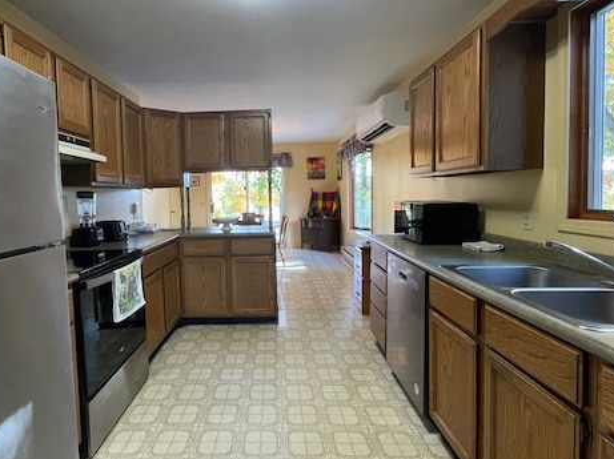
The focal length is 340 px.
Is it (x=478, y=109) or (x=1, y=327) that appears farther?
(x=478, y=109)

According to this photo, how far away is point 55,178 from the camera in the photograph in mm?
1012

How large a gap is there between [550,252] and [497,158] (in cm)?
55

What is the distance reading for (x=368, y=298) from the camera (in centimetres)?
370

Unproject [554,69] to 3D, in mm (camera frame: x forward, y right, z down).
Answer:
(1926, 1249, -834)

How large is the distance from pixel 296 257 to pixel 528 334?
5.85 meters

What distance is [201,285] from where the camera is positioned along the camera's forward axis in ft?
10.9

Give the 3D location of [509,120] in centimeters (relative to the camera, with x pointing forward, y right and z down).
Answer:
(202, 108, -61)

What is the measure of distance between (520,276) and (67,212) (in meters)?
2.88

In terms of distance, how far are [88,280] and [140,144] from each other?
1.84m

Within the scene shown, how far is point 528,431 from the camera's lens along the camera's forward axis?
49.9 inches

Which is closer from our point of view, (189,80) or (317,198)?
(189,80)

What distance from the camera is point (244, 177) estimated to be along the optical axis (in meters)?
7.79

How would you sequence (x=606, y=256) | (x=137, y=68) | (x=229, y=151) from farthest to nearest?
(x=229, y=151) → (x=137, y=68) → (x=606, y=256)

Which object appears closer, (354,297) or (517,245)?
(517,245)

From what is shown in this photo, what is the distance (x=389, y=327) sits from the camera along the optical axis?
8.36ft

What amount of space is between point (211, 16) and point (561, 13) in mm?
1912

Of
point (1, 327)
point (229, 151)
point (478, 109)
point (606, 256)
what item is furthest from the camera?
point (229, 151)

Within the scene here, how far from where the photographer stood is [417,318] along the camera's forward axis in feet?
6.70

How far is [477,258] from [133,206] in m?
3.18

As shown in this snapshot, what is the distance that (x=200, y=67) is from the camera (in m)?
2.93

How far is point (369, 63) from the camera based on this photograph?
3.13m

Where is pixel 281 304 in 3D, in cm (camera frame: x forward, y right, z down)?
(411, -35, 88)
